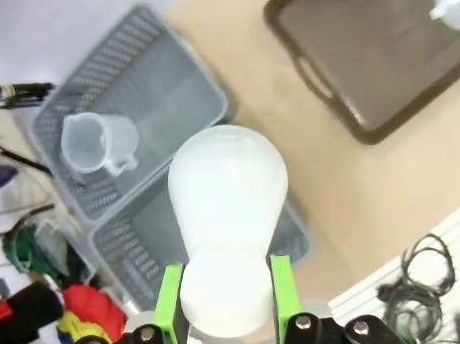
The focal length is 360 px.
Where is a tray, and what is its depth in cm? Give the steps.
Location: (141, 75)
Edge pixels: (49, 166), (193, 54)
Size in the image = √((193 - 49)² + (166 - 54)²) = 182 px
Actual size ≈ 31.7 cm
Depth = focal length · actual size / size in the image = 360 · 31.7 / 182 = 62.7 cm
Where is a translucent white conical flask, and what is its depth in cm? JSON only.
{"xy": [228, 173], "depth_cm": 19.0}
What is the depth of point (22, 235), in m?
1.789
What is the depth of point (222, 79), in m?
0.598
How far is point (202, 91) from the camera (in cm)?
60.5
